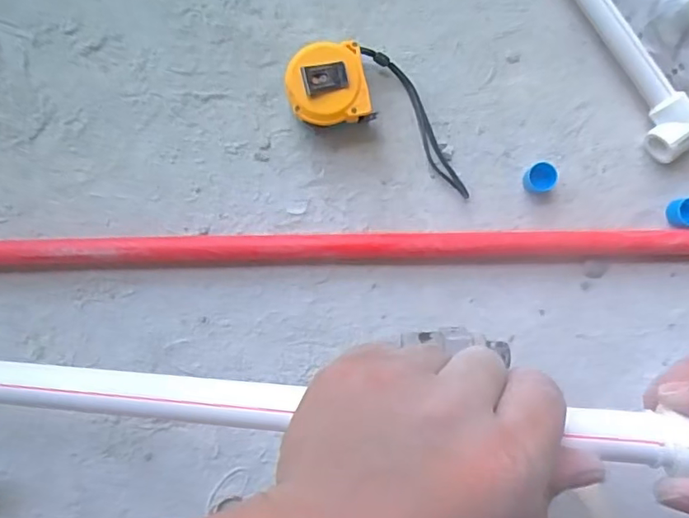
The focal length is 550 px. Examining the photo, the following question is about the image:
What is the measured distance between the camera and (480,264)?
1.502ft

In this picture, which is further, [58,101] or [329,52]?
[58,101]

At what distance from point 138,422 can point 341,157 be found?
0.905 ft

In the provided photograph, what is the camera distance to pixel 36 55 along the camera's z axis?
46.5 cm

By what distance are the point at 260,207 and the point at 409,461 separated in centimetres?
31.4

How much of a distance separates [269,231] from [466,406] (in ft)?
0.979

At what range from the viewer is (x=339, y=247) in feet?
1.431

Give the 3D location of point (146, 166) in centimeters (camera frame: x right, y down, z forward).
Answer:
(-16.6, -7.8, 45.9)

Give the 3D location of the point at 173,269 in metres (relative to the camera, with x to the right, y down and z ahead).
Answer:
(-0.142, 0.009, 0.452)

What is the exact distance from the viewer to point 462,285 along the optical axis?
0.458 m

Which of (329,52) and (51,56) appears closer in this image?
(329,52)

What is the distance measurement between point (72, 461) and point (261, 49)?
0.375 meters

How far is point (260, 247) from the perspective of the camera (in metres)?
0.441

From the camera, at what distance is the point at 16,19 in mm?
465

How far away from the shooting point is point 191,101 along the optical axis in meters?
0.458

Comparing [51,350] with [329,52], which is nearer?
[329,52]

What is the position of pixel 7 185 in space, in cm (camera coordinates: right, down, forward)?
(-28.6, -6.3, 46.4)

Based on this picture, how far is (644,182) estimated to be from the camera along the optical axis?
0.460 meters

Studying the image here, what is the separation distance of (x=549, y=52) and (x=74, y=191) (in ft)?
1.367

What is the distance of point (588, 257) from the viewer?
0.454 meters

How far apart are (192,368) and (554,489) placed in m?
0.321
